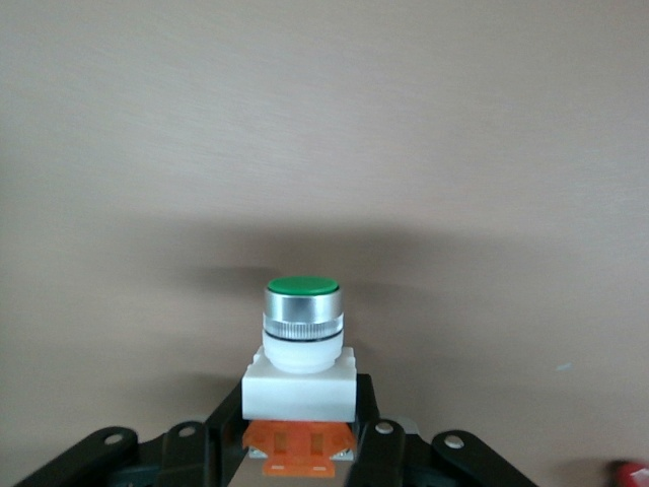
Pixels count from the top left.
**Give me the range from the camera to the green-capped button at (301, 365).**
12.5cm

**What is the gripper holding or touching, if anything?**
It is holding a white block with a green-topped push button on it.

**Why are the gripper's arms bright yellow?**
They aren't yellow; they're black.

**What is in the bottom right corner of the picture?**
A partly visible red object

